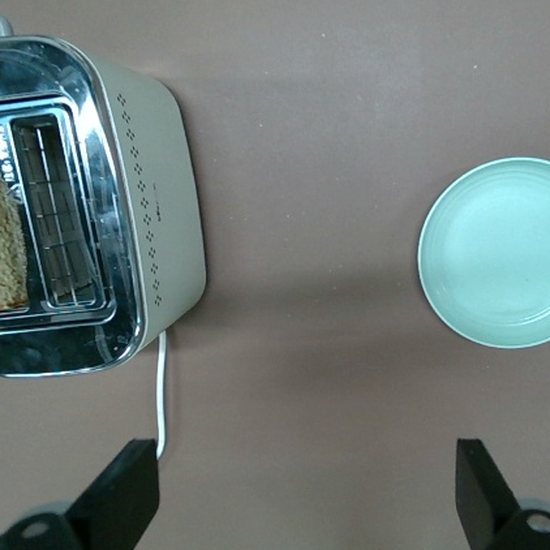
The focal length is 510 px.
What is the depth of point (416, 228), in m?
0.538
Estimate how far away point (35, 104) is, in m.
0.349
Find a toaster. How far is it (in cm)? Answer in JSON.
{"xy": [82, 134], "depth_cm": 35.2}
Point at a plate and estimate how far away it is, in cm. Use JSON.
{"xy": [516, 239], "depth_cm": 53.1}
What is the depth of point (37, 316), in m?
0.379
